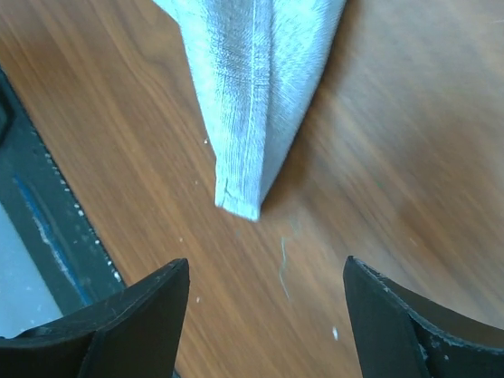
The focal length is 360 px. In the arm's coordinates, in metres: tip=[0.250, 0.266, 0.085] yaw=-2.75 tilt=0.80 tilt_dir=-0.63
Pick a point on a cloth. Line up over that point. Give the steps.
Cloth: at (256, 52)
Going straight down, the gripper lands at: (325, 230)
Offset right in the image ≈ -0.024 m
Offset up in the image ≈ 0.093 m
Image right, in the arm's axes = (cos(yaw), sin(yaw)) = (cos(-2.75), sin(-2.75)) = (-0.924, -0.382)
Image up, in the arm's axes = (-sin(yaw), cos(yaw)) = (0.382, -0.924)
Move = offset right * image right + offset up * image up = -0.024 * (-0.924, -0.382) + 0.093 * (0.382, -0.924) = (0.058, -0.077) m
Target = tip + move = (0.250, 0.266) + (0.058, -0.077) = (0.308, 0.189) m
Length of the move = sqrt(0.058^2 + (-0.077)^2) = 0.096 m
Lined up before the move (within 0.02 m)? 0.096 >= 0.02, so no
